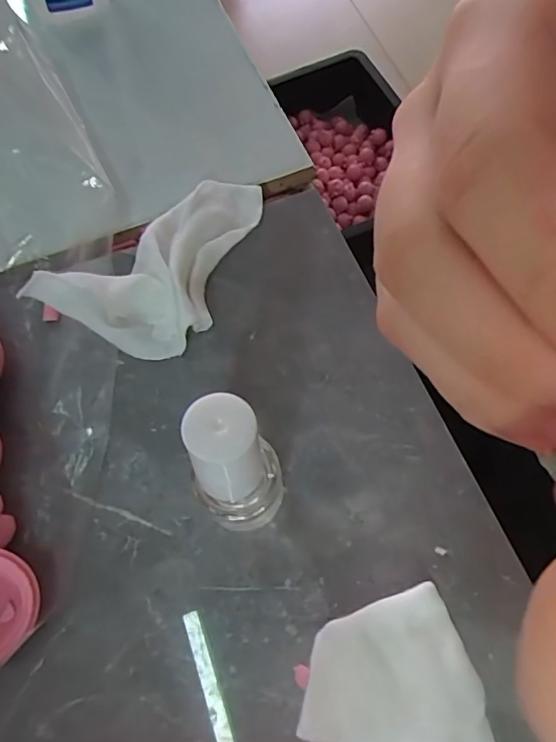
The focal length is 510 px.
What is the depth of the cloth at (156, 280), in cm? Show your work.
Edges: (43, 303), (260, 187)
Physical size ≈ 8.4 cm
Apparent size = √((260 − 43)² + (303 − 187)²) = 246 px
Depth = focal length × physical size / apparent size = 510 × 8.4 / 246 = 17.4 cm
